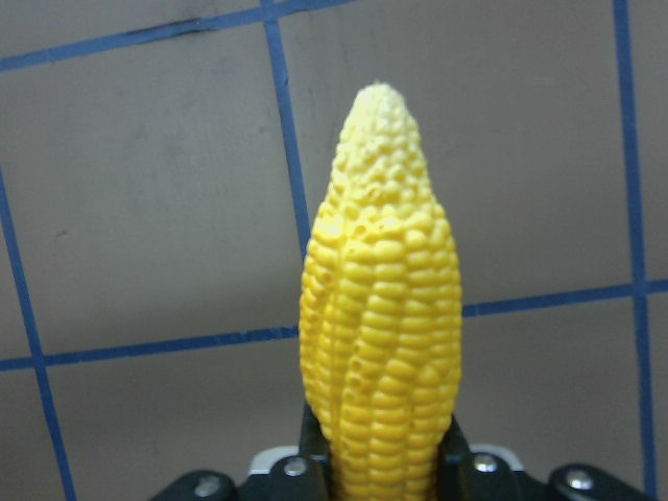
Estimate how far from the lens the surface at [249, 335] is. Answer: The depth is 38.2cm.
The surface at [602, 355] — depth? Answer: Somewhere near 36.0cm.
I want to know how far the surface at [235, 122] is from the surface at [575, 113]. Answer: Close to 24.5cm.
